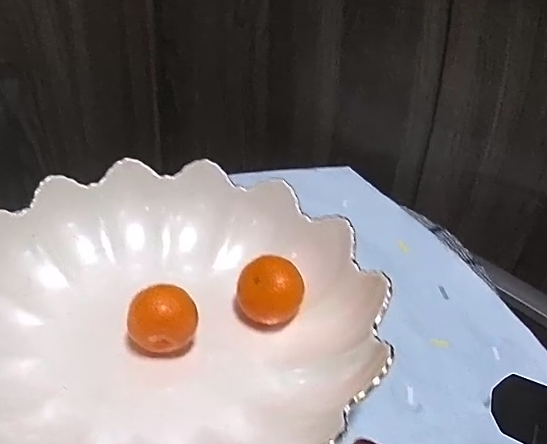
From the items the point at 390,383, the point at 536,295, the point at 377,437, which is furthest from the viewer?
the point at 536,295

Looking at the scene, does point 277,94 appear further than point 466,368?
Yes

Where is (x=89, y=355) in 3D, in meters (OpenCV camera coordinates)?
(-0.118, 0.086, 0.295)

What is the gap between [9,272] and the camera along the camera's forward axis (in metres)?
0.310

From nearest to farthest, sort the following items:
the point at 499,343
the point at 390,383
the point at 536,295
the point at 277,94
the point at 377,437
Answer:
the point at 377,437 → the point at 390,383 → the point at 499,343 → the point at 536,295 → the point at 277,94

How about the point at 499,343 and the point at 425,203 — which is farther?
the point at 425,203

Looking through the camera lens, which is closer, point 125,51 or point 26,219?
point 26,219

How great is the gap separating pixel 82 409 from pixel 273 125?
452 millimetres

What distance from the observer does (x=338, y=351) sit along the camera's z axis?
0.299 meters

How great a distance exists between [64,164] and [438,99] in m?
0.450

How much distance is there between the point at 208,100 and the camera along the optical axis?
2.174ft

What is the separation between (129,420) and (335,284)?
16.3 cm

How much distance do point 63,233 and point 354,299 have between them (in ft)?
0.712

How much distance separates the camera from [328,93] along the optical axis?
56.9 cm

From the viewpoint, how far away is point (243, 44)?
0.594m

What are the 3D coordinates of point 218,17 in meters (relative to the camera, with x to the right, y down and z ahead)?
(-0.052, -0.260, 0.590)

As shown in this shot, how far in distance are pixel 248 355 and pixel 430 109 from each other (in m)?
0.346

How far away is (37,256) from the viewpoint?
1.090 ft

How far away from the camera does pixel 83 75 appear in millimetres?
567

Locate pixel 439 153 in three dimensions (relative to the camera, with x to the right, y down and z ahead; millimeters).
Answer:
(187, -82, 528)

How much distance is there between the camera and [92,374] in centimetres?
28.3

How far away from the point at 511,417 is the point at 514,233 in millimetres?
431

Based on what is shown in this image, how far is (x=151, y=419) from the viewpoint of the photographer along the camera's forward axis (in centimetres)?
26.2
